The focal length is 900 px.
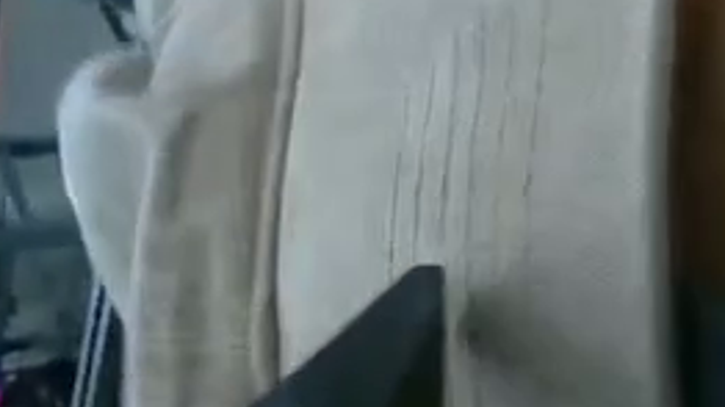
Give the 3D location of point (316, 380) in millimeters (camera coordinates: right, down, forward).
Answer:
(-3, 15, 77)

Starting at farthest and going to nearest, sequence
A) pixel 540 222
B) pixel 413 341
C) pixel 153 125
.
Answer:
pixel 153 125, pixel 540 222, pixel 413 341

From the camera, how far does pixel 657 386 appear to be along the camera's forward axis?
0.10 m

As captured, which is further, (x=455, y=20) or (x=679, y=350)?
(x=455, y=20)

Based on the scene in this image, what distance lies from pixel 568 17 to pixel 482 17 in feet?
0.04

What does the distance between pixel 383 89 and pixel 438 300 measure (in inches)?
1.74

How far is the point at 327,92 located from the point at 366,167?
0.057ft

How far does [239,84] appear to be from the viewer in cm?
16.2

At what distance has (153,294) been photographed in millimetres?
170

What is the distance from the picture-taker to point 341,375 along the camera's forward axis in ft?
0.26

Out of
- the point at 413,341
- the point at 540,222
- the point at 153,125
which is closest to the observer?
the point at 413,341

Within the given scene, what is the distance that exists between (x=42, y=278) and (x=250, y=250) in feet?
11.43

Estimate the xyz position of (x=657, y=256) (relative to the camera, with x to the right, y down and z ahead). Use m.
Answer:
(0.033, 0.006, 0.097)

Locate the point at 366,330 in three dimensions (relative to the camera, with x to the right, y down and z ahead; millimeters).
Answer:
(1, 12, 87)

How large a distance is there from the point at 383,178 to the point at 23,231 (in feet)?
10.93

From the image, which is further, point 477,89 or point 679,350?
point 477,89

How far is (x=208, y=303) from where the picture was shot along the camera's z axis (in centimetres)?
17.0

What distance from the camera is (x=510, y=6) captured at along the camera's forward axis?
11.2 centimetres

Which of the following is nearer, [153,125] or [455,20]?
[455,20]

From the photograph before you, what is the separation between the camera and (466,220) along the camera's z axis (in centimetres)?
11.7

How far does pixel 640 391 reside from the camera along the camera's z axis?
0.10 meters

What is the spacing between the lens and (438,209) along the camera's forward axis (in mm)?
121

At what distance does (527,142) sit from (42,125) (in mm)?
3592
